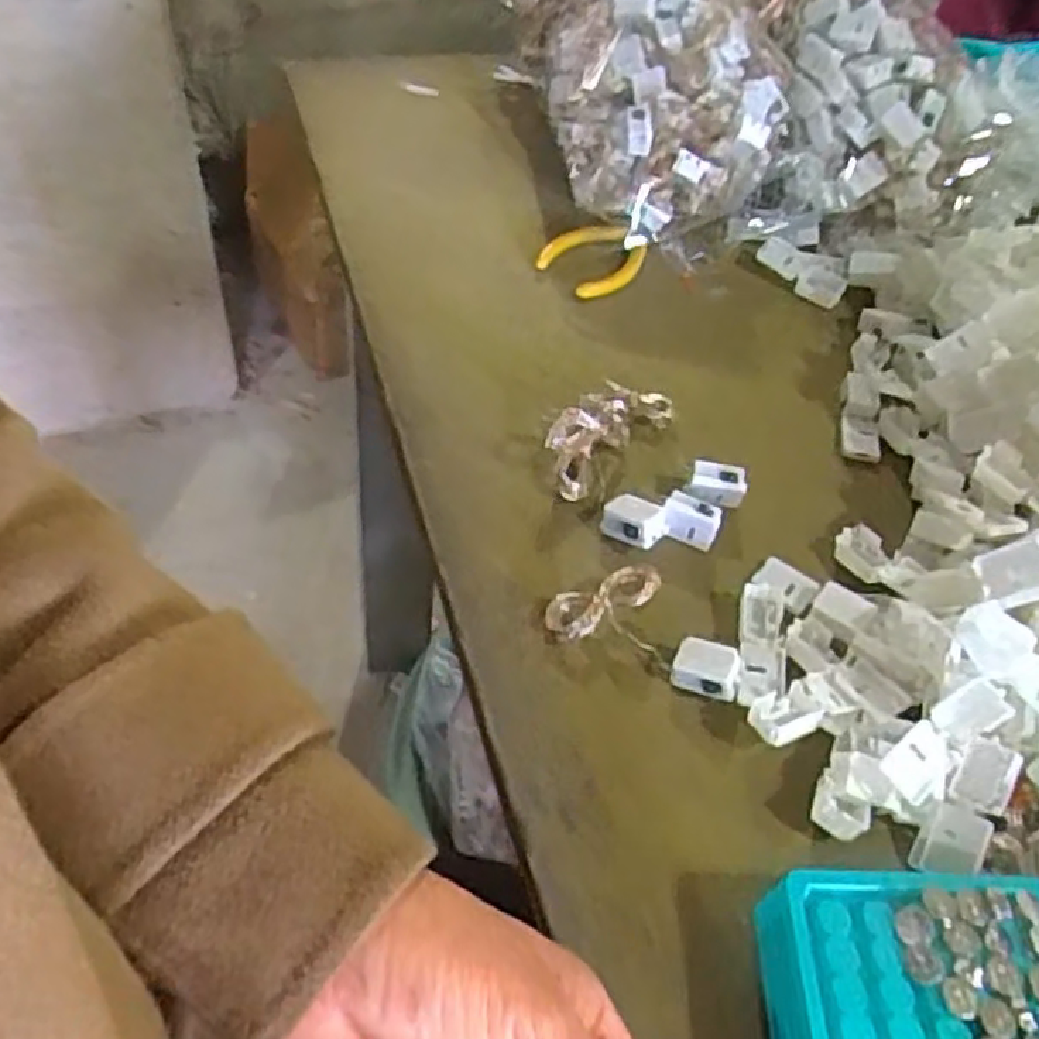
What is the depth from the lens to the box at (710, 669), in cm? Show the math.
Edges: (672, 661), (739, 679)
Real span across the view ≈ 2.8 cm
Apparent span = sqrt((739 - 672)^2 + (679 - 661)^2) = 69 px
Focal length ≈ 940 px
Distance = focal length * real span / apparent span = 940 * 2.8 / 69 = 38.1 cm
